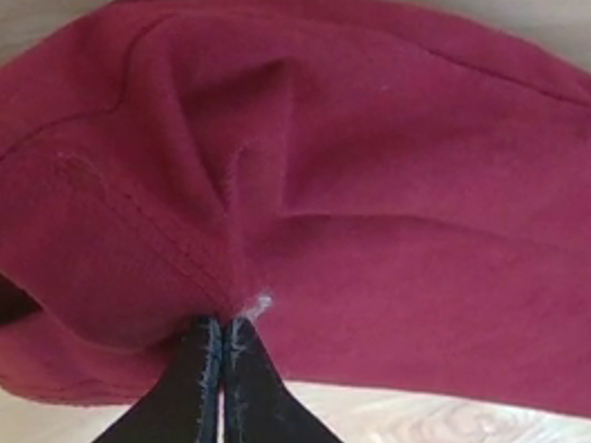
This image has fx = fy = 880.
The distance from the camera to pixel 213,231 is 6 in.
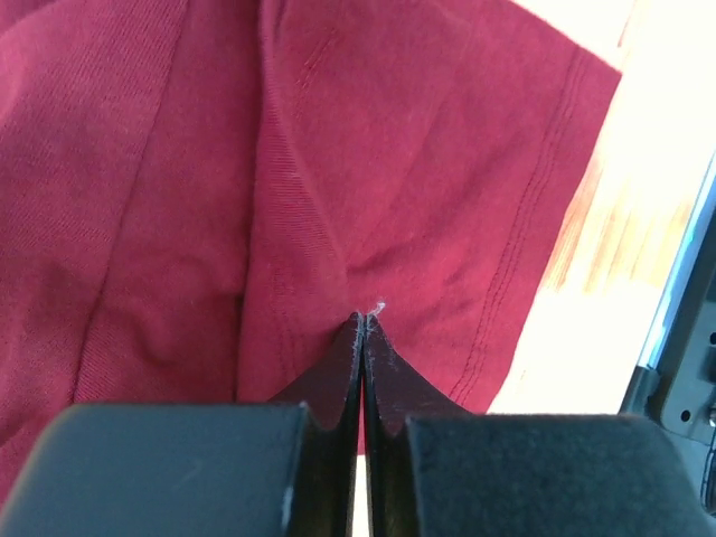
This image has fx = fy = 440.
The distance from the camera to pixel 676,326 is 8 in.
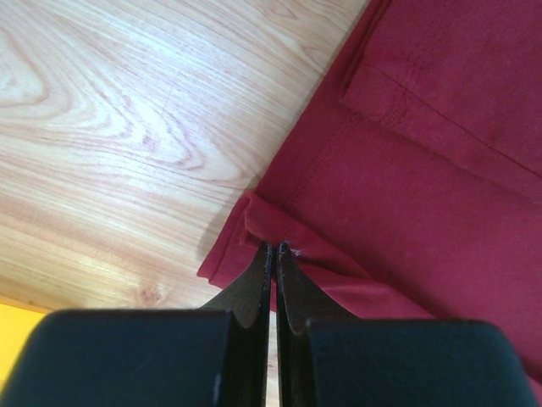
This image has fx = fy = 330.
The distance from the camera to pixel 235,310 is 3 in.
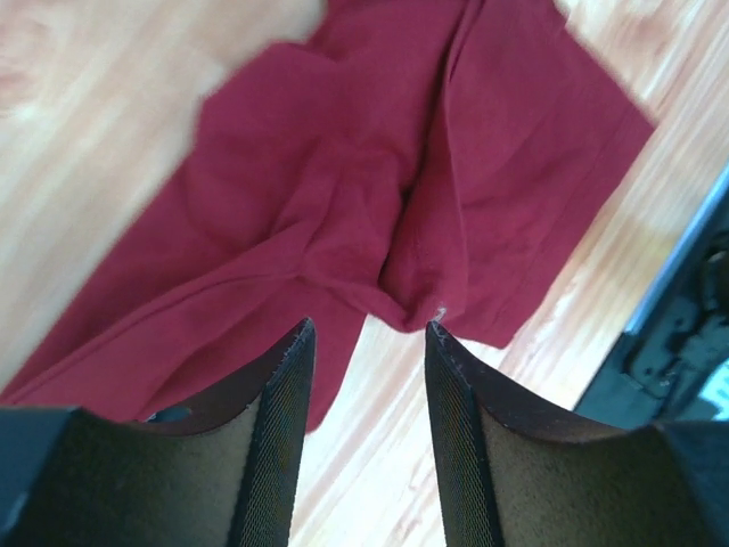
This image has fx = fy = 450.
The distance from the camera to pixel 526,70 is 9 in.
